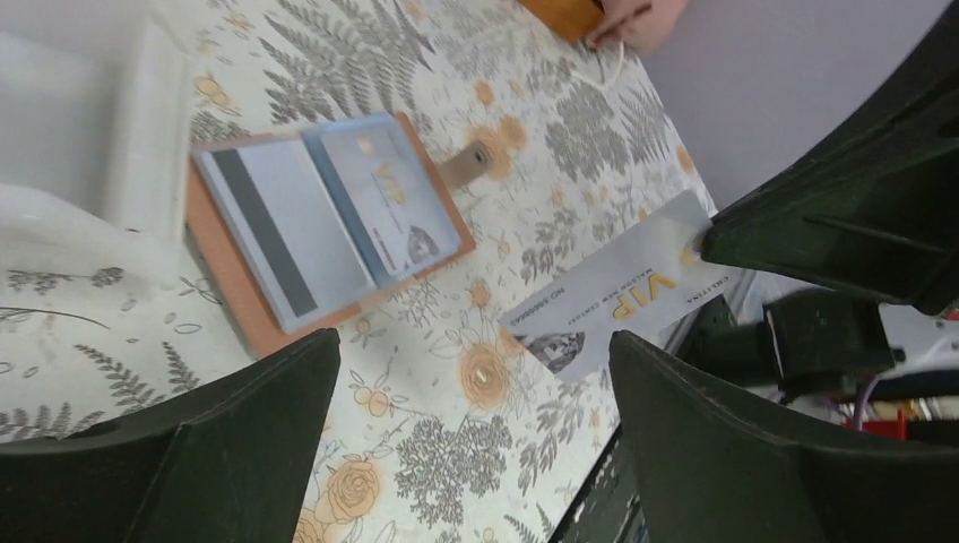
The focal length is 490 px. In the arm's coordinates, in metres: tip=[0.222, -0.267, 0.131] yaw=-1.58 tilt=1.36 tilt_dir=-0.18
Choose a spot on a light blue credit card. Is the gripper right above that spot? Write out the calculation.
Light blue credit card: at (390, 209)
Going straight down, the gripper lands at: (314, 395)
Gap right in the image: about 0.021 m
Gap up in the image: about 0.106 m
Image right, in the arm's axes = (cos(yaw), sin(yaw)) = (cos(-1.58), sin(-1.58)) = (-0.009, -1.000)
Image up, in the arm's axes = (-sin(yaw), cos(yaw)) = (1.000, -0.009)
Move = gap right * image right + gap up * image up = 0.021 * (-0.009, -1.000) + 0.106 * (1.000, -0.009) = (0.106, -0.022) m
Goal = tip + move = (0.222, -0.267) + (0.106, -0.022) = (0.328, -0.289) m
Length of the move = sqrt(0.106^2 + (-0.022)^2) = 0.108 m
Lined up (within 0.02 m)? 0.108 >= 0.02, so no
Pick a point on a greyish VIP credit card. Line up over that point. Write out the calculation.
Greyish VIP credit card: at (616, 300)
Going straight down, the gripper lands at: (314, 395)
Gap right in the image: about 0.063 m
Gap up in the image: about 0.026 m
Image right, in the arm's axes = (cos(yaw), sin(yaw)) = (cos(-1.58), sin(-1.58)) = (-0.009, -1.000)
Image up, in the arm's axes = (-sin(yaw), cos(yaw)) = (1.000, -0.009)
Move = gap right * image right + gap up * image up = 0.063 * (-0.009, -1.000) + 0.026 * (1.000, -0.009) = (0.025, -0.063) m
Goal = tip + move = (0.222, -0.267) + (0.025, -0.063) = (0.247, -0.330) m
Length of the move = sqrt(0.025^2 + (-0.063)^2) = 0.068 m
Lined up to begin with (within 0.02 m)? 0.068 >= 0.02, so no
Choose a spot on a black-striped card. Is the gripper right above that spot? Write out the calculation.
Black-striped card: at (271, 226)
Going straight down, the gripper lands at: (314, 395)
Gap right in the image: about -0.039 m
Gap up in the image: about 0.074 m
Image right, in the arm's axes = (cos(yaw), sin(yaw)) = (cos(-1.58), sin(-1.58)) = (-0.009, -1.000)
Image up, in the arm's axes = (-sin(yaw), cos(yaw)) = (1.000, -0.009)
Move = gap right * image right + gap up * image up = -0.039 * (-0.009, -1.000) + 0.074 * (1.000, -0.009) = (0.074, 0.038) m
Goal = tip + move = (0.222, -0.267) + (0.074, 0.038) = (0.296, -0.229) m
Length of the move = sqrt(0.074^2 + 0.038^2) = 0.083 m
Lined up (within 0.02 m)? 0.083 >= 0.02, so no
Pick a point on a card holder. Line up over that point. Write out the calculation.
Card holder: at (230, 289)
Going straight down, the gripper lands at: (314, 395)
Gap right in the image: about -0.049 m
Gap up in the image: about 0.040 m
Image right, in the arm's axes = (cos(yaw), sin(yaw)) = (cos(-1.58), sin(-1.58)) = (-0.009, -1.000)
Image up, in the arm's axes = (-sin(yaw), cos(yaw)) = (1.000, -0.009)
Move = gap right * image right + gap up * image up = -0.049 * (-0.009, -1.000) + 0.040 * (1.000, -0.009) = (0.040, 0.049) m
Goal = tip + move = (0.222, -0.267) + (0.040, 0.049) = (0.262, -0.218) m
Length of the move = sqrt(0.040^2 + 0.049^2) = 0.063 m
Lined up to begin with (within 0.02 m)? 0.063 >= 0.02, so no
